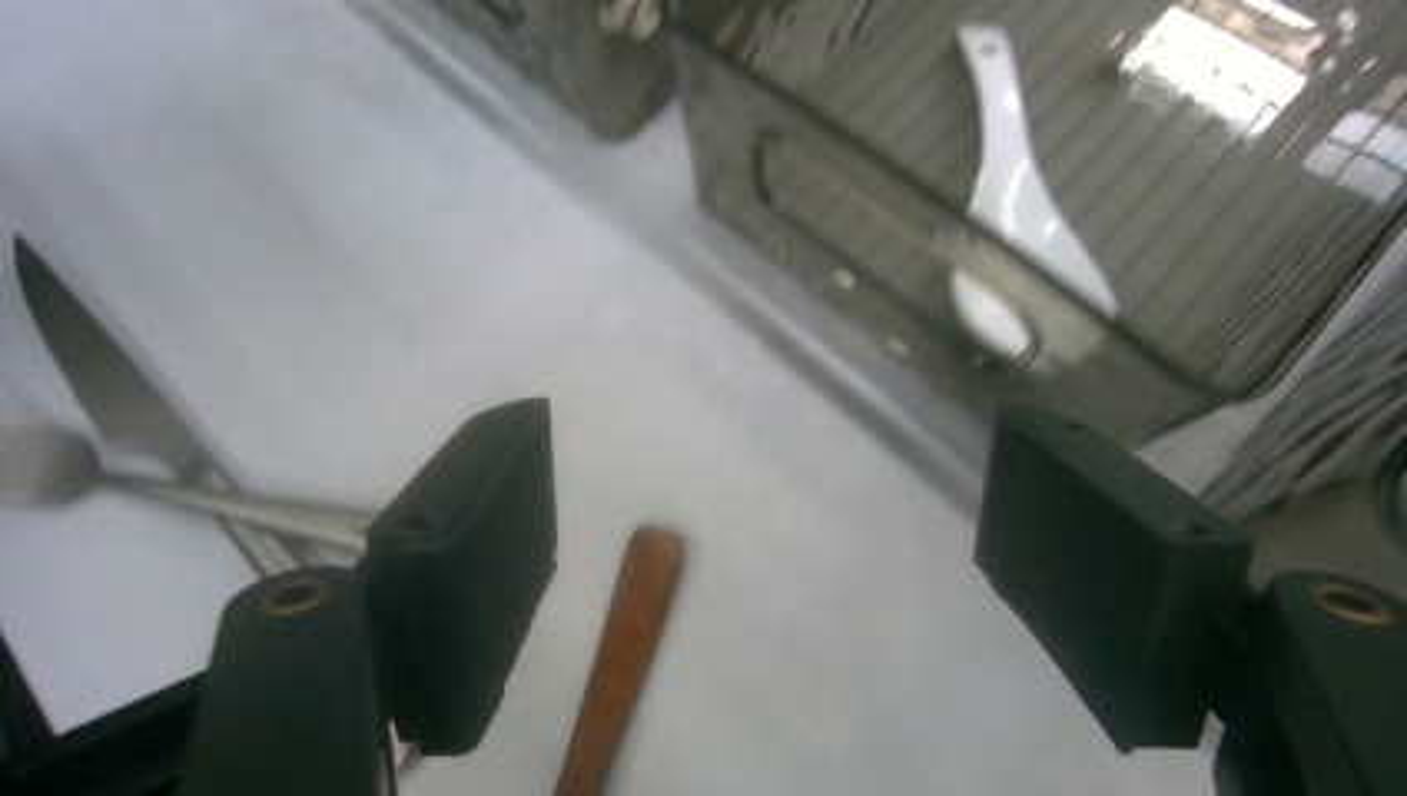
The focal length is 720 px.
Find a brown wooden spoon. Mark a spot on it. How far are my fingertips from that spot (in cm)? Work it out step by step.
Where the fingertips would meet: at (759, 440), depth ~ 11.2 cm
Brown wooden spoon: at (622, 655), depth ~ 18.7 cm
Ahead = object depth - fingertip depth = 18.7 - 11.2 = 7.5 cm
Right of the fingertips ~ -3.0 cm
Down from the fingertips ~ 6.0 cm
Distance = sqrt(ahead**2 + right**2 + down**2) = sqrt(7.5**2 + (-3.0)**2 + 6.0**2) = 10.1 cm
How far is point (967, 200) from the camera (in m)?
0.23
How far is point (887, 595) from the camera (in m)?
0.19
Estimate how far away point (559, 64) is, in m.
0.23
